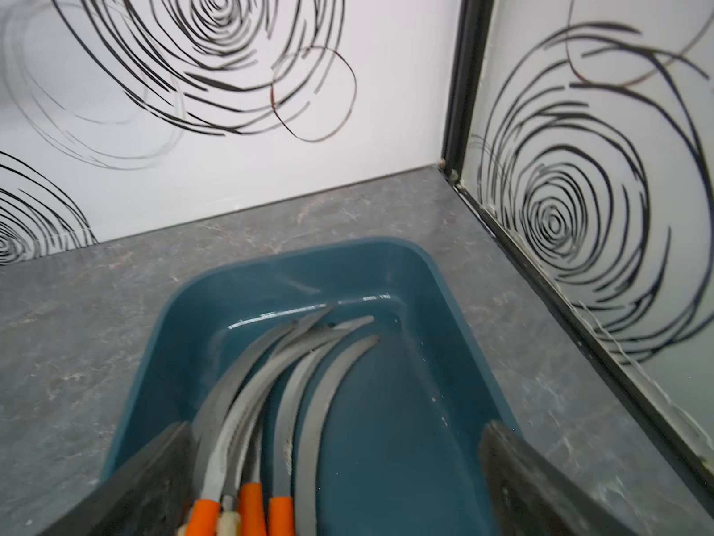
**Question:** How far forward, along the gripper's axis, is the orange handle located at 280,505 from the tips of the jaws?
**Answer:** Around 5.2 cm forward.

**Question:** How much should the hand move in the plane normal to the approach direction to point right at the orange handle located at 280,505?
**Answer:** The in-plane displacement from the gripper axis to the orange handle located at 280,505 amounts to 4.0 cm to the left and 13.8 cm down.

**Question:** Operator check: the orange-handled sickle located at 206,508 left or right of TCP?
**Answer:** Left, no doubt.

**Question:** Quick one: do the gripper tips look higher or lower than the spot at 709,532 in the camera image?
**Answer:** The gripper tips are higher in the camera image.

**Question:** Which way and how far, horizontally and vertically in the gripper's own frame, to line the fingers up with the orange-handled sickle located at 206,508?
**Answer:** You'd move 8.1 cm to the left and 11.7 cm down.

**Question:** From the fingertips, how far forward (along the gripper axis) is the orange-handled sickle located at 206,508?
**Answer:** Close to 3.9 cm.

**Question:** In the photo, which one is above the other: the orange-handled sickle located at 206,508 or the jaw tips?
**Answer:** In the photo, the jaw tips are above the orange-handled sickle located at 206,508.

